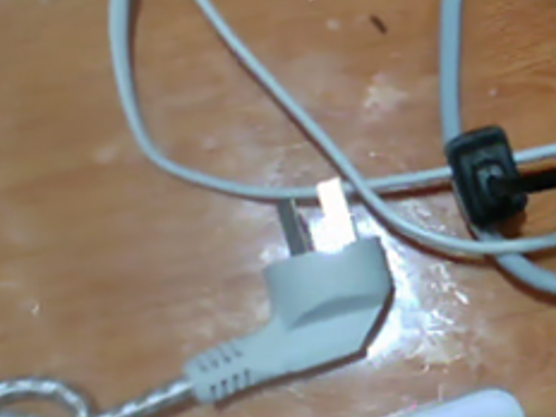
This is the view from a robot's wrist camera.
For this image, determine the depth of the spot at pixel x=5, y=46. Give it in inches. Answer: About 14.4 in.
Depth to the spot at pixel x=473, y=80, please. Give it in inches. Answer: 13.7 in.
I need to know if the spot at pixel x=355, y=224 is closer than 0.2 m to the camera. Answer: No
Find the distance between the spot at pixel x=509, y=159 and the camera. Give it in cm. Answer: It's roughly 29.6 cm from the lens.
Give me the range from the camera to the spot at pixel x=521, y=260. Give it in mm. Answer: It's about 316 mm away.
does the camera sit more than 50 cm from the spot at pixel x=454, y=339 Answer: No
